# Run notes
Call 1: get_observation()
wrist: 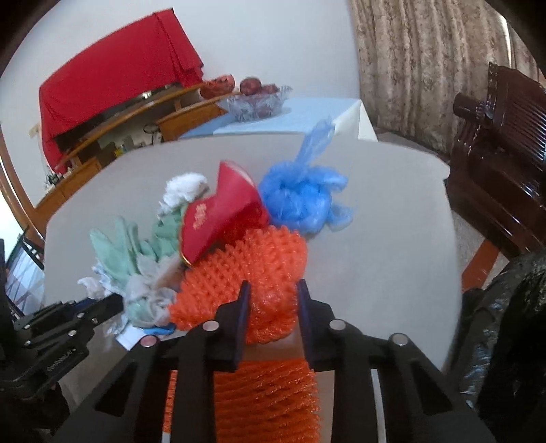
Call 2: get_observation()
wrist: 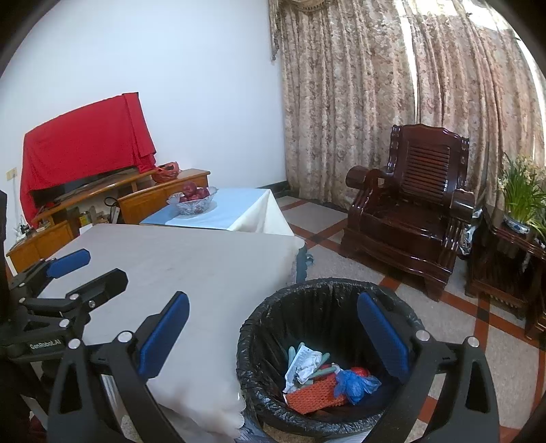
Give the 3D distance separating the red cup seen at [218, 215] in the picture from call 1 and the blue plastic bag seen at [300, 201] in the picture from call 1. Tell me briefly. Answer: Around 3.0 inches.
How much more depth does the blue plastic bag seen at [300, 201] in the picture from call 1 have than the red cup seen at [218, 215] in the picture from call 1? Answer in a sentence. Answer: The blue plastic bag seen at [300, 201] in the picture from call 1 is 1.5 inches farther back.
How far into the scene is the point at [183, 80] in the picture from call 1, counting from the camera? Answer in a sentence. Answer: It's about 38.1 inches away.
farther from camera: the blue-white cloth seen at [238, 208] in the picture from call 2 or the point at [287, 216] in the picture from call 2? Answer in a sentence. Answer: The point at [287, 216] in the picture from call 2 is the more distant one.
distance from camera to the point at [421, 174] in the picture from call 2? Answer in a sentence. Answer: I'd say 51.0 inches.
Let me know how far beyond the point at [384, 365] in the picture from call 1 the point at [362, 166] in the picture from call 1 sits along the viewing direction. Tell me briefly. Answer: 8.9 inches behind.
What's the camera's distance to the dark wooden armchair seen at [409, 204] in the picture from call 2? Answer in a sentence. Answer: That's 54.6 inches.
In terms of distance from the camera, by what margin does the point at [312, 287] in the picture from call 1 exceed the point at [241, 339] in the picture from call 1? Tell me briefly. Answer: By about 3.3 inches.
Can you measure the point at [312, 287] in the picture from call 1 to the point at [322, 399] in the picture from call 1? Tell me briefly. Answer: Just about 3.5 inches.
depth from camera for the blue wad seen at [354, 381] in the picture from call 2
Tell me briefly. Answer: Approximately 13.4 inches.
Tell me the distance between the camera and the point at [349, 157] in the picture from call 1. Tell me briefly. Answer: Approximately 12.1 inches.
